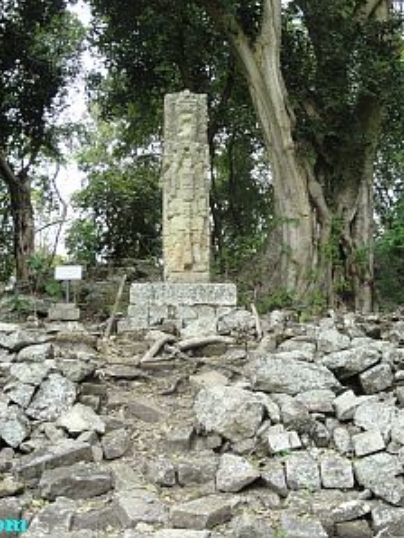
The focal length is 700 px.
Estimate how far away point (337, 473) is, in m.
4.555
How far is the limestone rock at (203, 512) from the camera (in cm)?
411.7
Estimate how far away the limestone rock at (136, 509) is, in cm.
423.4
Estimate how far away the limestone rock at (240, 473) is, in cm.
452.3
